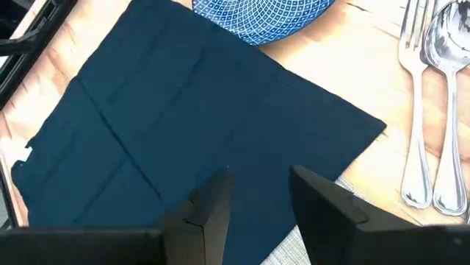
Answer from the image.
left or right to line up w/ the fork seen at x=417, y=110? Right
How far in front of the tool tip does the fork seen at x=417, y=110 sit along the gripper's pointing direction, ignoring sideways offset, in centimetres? 11.1 cm
